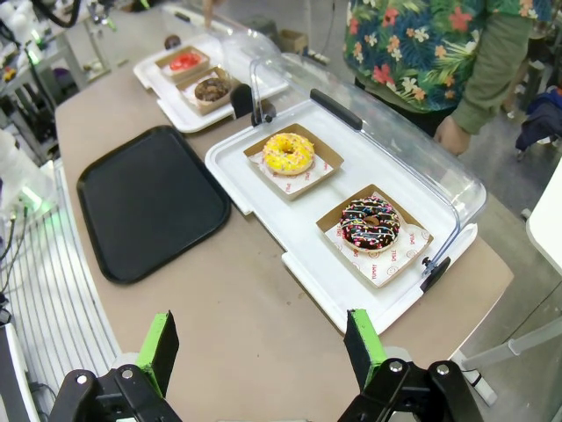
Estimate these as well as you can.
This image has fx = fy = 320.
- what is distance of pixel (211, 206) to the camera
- approx. 22.1 in
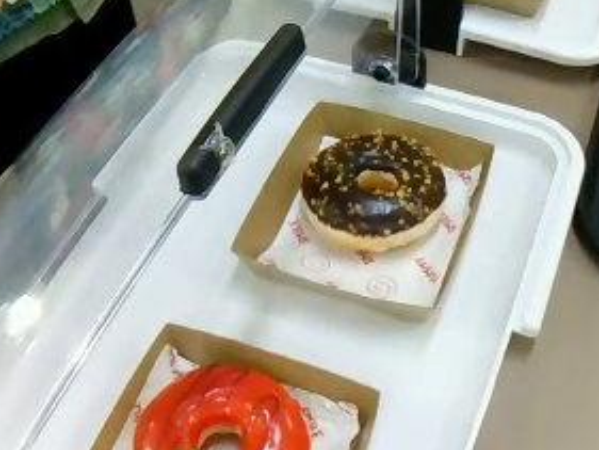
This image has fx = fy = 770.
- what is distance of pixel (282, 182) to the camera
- approx. 19.9 in
